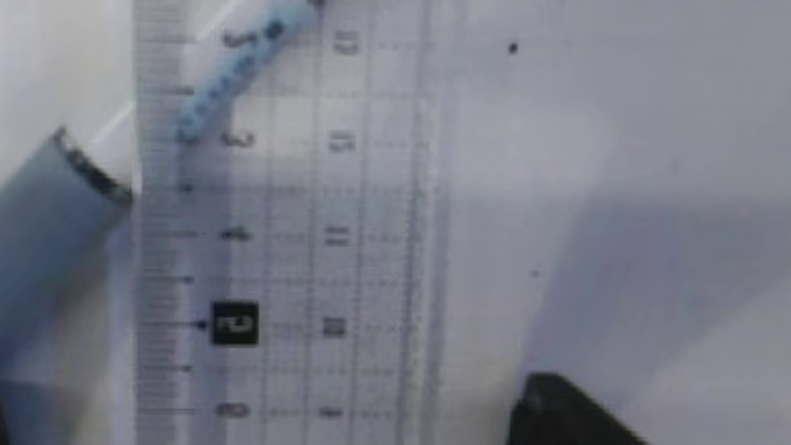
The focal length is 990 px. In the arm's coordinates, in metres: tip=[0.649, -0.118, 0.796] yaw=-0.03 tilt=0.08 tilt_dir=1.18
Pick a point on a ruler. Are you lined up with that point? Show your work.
Ruler: at (288, 231)
Spot straight below the gripper: (254, 407)
Gap right in the image ≈ 0.003 m
Gap up in the image ≈ 0.026 m
Image right, in the arm's axes = (cos(yaw), sin(yaw)) = (cos(-0.03), sin(-0.03)) = (1.000, -0.030)
Image up, in the arm's axes = (-sin(yaw), cos(yaw)) = (0.030, 1.000)
Move = gap right × image right + gap up × image up = 0.003 × (1.000, -0.030) + 0.026 × (0.030, 1.000) = (0.004, 0.026) m
Target = tip + move = (0.649, -0.118) + (0.004, 0.026) = (0.653, -0.092) m
Distance to move = √(0.004² + 0.026²) = 0.026 m
Lined up (within 0.02 m)? 0.026 ≥ 0.02, so no
